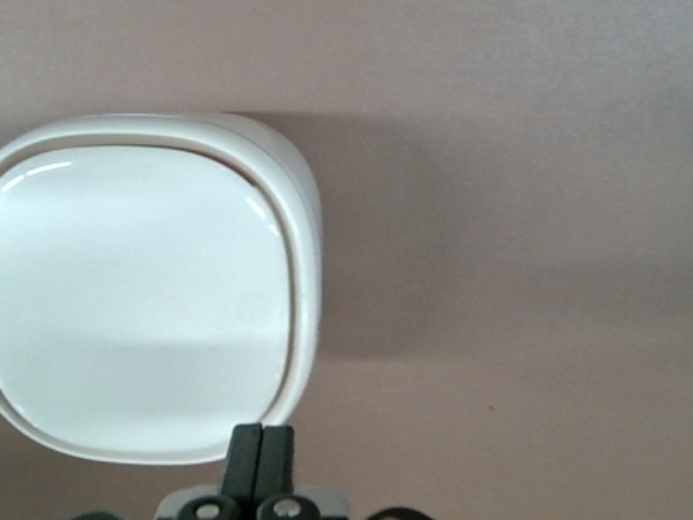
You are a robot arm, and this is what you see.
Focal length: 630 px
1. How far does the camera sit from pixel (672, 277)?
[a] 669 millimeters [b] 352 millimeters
b
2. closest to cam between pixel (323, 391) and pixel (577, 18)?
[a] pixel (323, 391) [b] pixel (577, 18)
b
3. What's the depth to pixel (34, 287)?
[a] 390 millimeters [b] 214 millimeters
b
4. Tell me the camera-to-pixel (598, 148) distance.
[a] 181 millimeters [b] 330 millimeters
b
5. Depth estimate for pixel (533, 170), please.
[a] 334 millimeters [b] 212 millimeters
a
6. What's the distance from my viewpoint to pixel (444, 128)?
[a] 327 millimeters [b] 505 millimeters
a
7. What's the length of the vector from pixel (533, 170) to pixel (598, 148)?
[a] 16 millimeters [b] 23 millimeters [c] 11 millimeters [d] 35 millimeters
d
